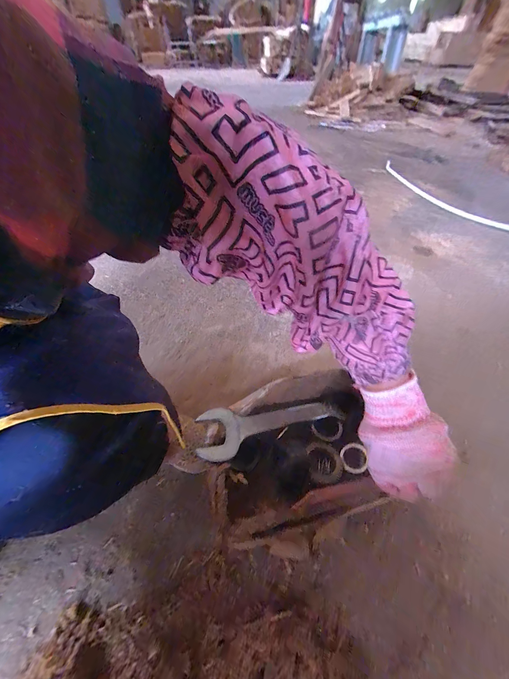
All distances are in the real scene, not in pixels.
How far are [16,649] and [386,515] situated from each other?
55.0cm

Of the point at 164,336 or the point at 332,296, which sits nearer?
the point at 332,296

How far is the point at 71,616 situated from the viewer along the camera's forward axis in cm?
35.0

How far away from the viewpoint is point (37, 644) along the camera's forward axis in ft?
1.095

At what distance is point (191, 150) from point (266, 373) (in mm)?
516

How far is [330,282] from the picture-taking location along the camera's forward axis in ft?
0.664

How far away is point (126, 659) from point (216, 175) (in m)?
0.548

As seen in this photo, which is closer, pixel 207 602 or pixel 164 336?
pixel 207 602

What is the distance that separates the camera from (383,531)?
1.305ft

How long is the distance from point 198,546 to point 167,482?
11.3 cm

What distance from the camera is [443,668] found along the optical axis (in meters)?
0.314

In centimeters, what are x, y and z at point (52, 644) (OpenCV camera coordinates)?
(-26.7, 40.1, 33.0)

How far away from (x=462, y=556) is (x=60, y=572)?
0.621 meters

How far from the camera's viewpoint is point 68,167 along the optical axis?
0.120 meters

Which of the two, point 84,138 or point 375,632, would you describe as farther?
point 375,632

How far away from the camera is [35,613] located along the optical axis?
1.170 ft

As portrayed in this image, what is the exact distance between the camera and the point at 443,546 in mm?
392

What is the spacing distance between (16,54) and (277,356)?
58.2cm

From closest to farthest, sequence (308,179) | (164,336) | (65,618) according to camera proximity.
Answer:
(308,179) < (65,618) < (164,336)

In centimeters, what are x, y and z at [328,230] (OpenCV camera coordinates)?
(4.7, -6.8, 15.7)

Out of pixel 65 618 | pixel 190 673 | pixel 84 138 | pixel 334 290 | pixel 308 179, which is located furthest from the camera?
pixel 65 618

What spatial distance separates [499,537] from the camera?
0.403 meters

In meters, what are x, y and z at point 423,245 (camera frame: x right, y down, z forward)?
(0.666, -0.368, 0.986)
